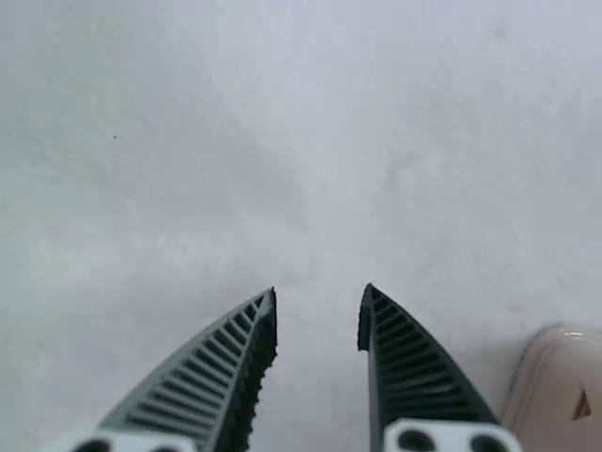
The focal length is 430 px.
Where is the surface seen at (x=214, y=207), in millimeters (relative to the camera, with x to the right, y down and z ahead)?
(-26, -4, 147)

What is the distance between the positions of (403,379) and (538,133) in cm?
10.9

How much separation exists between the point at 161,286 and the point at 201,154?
0.05 m

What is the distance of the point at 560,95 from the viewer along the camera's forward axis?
5.96 inches

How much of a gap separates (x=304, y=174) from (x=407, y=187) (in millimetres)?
37

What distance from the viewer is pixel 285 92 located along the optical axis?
0.14 meters

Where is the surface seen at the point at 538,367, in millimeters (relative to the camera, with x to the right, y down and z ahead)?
(91, 54, 158)

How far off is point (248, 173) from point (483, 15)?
0.10 m

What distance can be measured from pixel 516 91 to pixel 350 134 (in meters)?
0.06

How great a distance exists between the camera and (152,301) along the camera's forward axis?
15.1cm

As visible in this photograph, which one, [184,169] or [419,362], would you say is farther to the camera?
[184,169]

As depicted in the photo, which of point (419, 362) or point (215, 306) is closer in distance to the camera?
point (419, 362)

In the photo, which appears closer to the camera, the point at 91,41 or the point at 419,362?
the point at 419,362

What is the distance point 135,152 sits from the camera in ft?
0.47

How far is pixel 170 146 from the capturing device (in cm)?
14.3

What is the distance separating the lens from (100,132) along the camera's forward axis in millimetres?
140

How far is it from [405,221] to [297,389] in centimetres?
7.4

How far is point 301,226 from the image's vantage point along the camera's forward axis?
15.1 centimetres

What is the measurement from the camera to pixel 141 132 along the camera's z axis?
0.463ft

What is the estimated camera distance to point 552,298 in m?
0.16

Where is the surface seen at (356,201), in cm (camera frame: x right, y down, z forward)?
(2.3, -0.7, 15.1)
